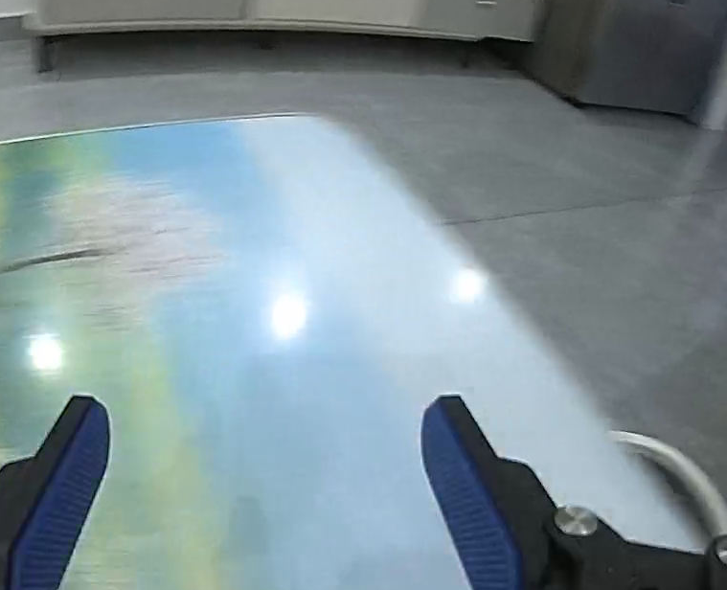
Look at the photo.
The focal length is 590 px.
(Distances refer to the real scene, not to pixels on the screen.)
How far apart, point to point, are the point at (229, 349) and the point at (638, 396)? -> Approx. 96.5 cm
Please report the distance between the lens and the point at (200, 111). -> Approx. 139.1 cm
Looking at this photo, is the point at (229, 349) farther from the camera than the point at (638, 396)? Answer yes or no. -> No
